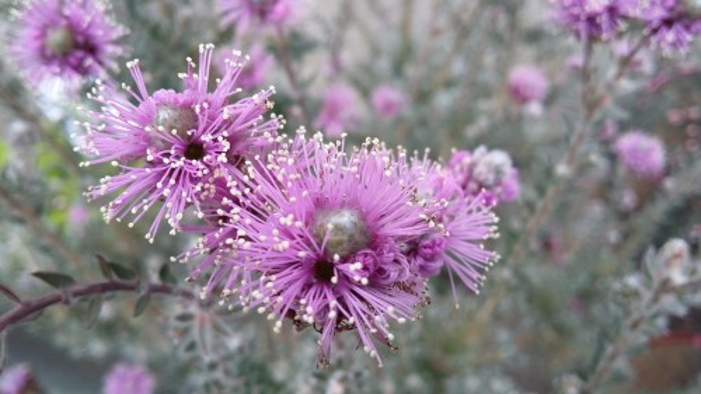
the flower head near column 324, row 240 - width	29 mm
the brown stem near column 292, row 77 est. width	2 mm
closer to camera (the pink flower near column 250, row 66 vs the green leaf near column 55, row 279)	The green leaf
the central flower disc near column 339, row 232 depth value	117 mm
